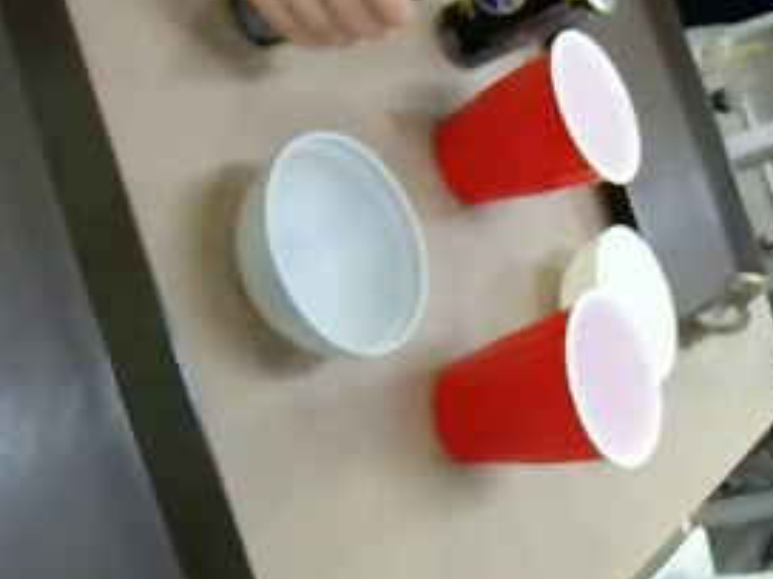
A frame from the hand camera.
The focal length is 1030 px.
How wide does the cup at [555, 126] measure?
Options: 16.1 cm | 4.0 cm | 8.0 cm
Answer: 8.0 cm
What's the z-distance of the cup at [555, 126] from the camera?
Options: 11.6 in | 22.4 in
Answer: 22.4 in
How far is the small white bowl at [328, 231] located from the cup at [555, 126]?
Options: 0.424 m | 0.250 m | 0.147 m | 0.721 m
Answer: 0.147 m
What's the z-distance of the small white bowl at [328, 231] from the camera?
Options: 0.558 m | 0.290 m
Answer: 0.558 m
